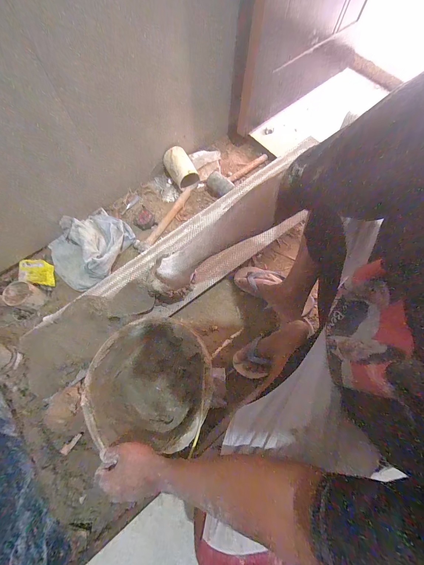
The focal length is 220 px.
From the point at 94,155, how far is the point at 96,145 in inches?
1.56

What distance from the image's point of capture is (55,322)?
69.5cm

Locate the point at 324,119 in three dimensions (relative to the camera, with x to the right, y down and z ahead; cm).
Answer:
(63.5, -92.3, 126.1)

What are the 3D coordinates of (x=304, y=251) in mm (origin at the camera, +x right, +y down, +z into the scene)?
(226, -75, 541)

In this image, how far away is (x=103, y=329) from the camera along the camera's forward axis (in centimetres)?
67.1

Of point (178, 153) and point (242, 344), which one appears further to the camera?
point (178, 153)

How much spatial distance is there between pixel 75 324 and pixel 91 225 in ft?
1.100

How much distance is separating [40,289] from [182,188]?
631 mm

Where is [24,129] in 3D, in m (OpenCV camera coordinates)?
(-0.557, -0.456, 0.662)

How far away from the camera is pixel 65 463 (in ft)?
1.925

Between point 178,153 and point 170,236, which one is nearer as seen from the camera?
point 170,236

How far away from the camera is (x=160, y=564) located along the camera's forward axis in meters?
0.455

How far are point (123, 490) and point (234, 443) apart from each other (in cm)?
20.5

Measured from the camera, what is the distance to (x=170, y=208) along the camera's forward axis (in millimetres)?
867

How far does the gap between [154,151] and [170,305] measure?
0.618 metres

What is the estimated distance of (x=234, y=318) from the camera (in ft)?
2.338

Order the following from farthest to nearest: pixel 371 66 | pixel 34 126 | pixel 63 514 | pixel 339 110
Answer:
pixel 339 110
pixel 371 66
pixel 34 126
pixel 63 514

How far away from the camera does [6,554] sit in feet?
1.408

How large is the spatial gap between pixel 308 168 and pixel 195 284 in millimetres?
443

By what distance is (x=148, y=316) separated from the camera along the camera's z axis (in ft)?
2.175

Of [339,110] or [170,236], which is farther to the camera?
[339,110]

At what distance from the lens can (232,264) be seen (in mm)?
688

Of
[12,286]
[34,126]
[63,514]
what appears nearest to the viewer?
[63,514]
